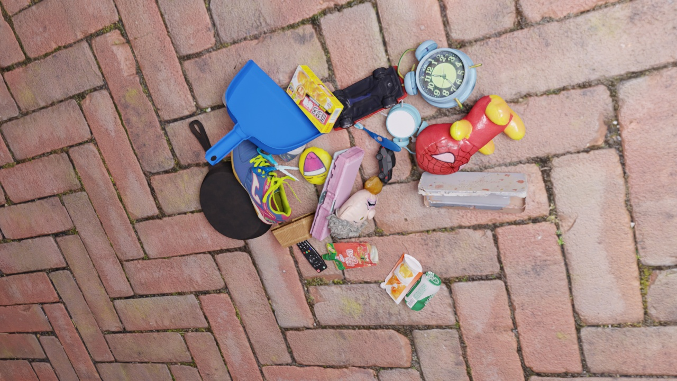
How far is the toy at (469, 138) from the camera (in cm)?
97.5
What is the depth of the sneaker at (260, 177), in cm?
120.1
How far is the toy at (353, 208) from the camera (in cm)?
112.8
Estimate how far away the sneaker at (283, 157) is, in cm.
116.5
